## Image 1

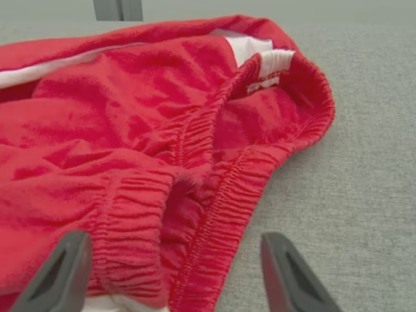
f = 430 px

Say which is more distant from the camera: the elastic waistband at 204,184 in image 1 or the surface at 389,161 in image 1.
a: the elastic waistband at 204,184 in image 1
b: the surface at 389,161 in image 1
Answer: b
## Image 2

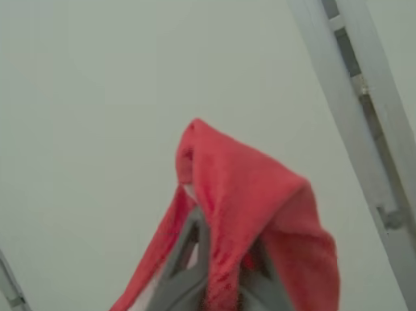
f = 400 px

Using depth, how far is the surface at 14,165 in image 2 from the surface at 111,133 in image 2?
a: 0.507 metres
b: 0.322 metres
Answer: b
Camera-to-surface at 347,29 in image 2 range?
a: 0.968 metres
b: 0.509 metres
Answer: b
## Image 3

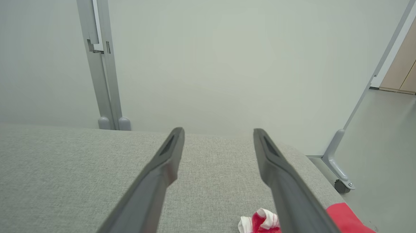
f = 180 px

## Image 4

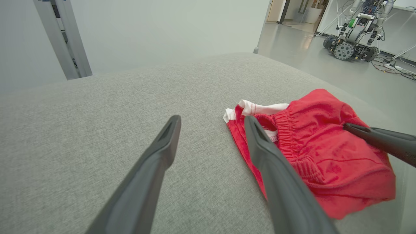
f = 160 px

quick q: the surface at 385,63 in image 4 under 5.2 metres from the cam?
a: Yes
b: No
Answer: a
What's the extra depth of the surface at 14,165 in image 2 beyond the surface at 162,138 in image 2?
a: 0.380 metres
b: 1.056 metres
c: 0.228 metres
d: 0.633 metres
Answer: c
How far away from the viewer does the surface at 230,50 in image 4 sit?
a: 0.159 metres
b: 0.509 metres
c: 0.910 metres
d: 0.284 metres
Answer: c
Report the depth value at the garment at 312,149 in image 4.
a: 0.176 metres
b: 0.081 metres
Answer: a
